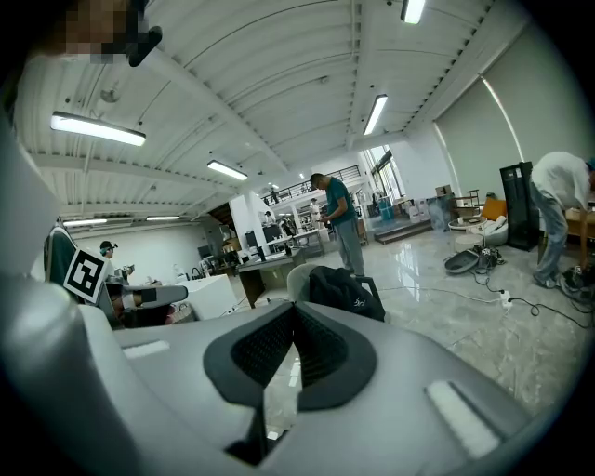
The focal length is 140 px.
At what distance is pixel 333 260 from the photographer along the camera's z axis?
3.272m

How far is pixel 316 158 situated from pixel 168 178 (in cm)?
379.1

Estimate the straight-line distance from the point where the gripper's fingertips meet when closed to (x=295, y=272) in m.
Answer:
0.824

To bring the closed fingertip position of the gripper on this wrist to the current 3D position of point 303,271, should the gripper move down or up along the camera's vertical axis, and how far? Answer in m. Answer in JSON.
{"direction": "down", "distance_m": 0.202}

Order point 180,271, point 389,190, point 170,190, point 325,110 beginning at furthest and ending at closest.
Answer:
point 389,190
point 180,271
point 170,190
point 325,110

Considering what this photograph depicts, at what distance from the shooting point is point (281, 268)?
200.8cm

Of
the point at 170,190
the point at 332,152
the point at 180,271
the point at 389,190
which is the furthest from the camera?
the point at 389,190

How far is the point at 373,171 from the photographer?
5.210 metres

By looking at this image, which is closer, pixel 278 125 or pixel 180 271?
pixel 278 125

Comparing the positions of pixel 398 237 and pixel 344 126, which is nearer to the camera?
pixel 344 126

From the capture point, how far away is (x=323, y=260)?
3517mm

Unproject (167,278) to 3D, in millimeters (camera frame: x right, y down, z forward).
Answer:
(-4523, 1614, 3964)

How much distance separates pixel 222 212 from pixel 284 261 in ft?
15.494

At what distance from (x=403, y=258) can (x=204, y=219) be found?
21.980 feet

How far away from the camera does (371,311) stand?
1.843 ft

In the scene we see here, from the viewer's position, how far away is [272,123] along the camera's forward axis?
2.107 metres

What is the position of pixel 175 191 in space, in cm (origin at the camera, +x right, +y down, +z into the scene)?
(-321.7, -116.8, 309.7)

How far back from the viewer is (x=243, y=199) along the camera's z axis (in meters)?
4.894

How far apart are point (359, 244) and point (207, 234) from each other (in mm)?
5825

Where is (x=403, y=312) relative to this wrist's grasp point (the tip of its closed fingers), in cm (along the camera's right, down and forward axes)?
(105.8, 69.8, 92.4)

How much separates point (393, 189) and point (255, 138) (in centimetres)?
533.2

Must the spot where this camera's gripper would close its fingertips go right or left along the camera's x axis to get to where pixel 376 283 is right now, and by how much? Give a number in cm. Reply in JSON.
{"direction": "right", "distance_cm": 114.8}

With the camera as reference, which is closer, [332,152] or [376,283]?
[376,283]

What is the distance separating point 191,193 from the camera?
3687mm

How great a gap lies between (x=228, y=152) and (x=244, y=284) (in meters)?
2.565

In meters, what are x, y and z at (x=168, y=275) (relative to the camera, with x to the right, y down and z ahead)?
(-4.538, 1.529, 4.040)

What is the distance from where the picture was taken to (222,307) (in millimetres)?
2028
